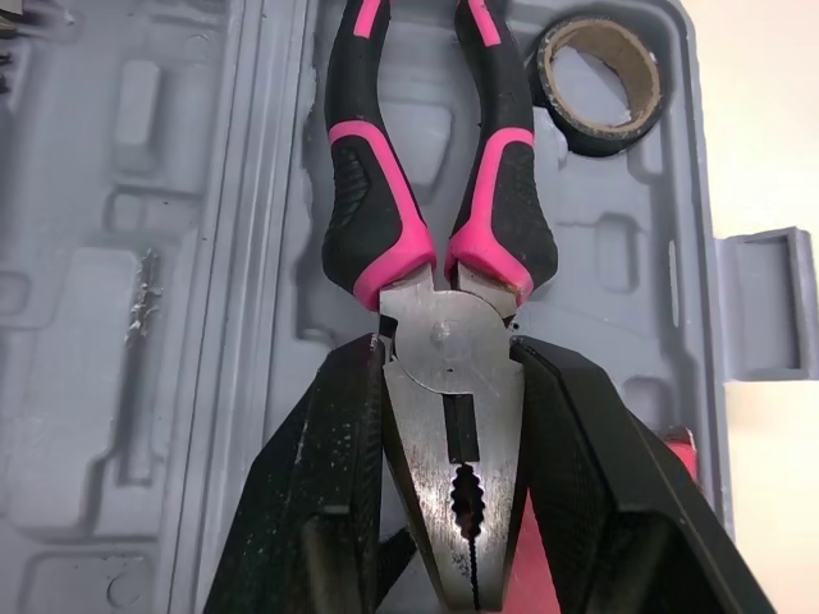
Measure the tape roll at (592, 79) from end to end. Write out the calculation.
True size ≈ 4.3 cm
Edge pixels: (551, 26), (639, 139)
Apparent size = √((639 - 551)² + (139 - 26)²) = 143 px
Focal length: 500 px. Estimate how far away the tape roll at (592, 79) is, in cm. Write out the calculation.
Depth = focal length × true size / apparent size = 500 × 4.3 / 143 = 15.0 cm
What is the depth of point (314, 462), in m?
0.06
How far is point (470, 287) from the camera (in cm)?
9.5
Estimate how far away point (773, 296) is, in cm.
12.6
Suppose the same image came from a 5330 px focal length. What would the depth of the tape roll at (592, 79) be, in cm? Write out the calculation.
Depth = focal length × true size / apparent size = 5330 × 4.3 / 143 = 160.3 cm
